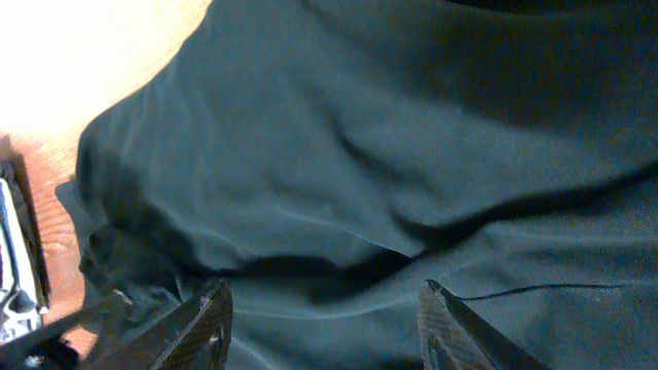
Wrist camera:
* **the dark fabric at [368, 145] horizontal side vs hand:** right
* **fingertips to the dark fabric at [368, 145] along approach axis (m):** 0.11
